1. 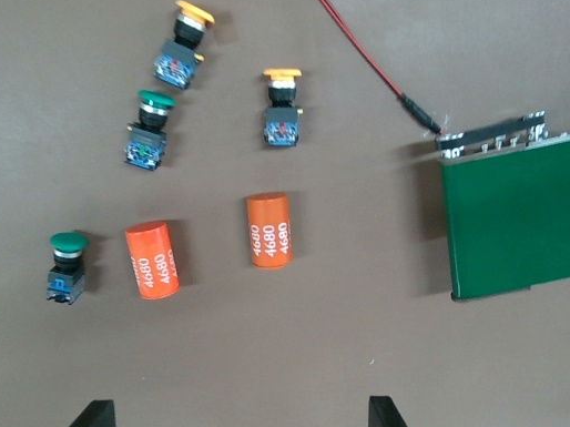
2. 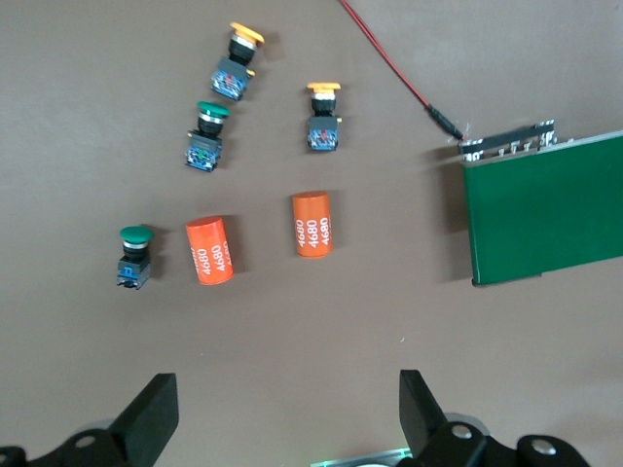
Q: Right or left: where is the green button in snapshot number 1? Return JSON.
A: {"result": "left"}
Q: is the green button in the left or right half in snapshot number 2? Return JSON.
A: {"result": "left"}
